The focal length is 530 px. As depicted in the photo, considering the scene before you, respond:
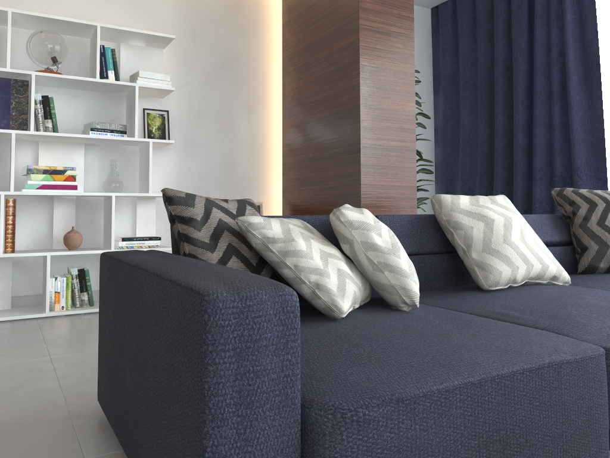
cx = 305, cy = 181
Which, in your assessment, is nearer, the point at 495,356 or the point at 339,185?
the point at 495,356

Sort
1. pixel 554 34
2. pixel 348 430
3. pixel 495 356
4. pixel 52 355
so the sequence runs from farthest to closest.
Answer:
pixel 554 34 → pixel 52 355 → pixel 495 356 → pixel 348 430

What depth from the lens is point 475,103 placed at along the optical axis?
4597 mm

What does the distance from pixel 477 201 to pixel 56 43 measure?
8.58 feet

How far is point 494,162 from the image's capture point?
4.33 meters

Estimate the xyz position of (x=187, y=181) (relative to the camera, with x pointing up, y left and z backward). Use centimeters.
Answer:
(0, 87, -389)

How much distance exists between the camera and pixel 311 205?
3.75m

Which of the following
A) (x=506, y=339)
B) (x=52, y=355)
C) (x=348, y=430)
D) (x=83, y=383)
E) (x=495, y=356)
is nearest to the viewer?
(x=348, y=430)

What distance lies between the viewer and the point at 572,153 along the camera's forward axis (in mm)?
3765

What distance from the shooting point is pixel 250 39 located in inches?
166

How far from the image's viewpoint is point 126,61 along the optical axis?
3.68m

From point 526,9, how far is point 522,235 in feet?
8.79

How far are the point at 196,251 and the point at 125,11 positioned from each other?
2831 mm

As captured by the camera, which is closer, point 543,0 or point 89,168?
point 89,168

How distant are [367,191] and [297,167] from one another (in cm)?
82

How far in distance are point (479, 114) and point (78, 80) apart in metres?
3.14

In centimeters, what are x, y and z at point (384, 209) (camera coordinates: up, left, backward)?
(-17, -50, -333)

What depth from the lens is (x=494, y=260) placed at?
6.57 ft

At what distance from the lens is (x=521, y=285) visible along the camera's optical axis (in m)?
2.08

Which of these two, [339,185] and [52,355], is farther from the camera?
[339,185]

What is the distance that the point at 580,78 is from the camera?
12.4ft

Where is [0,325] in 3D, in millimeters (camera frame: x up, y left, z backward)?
(-793, 1677, -2901)

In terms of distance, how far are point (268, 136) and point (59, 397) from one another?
9.02 ft
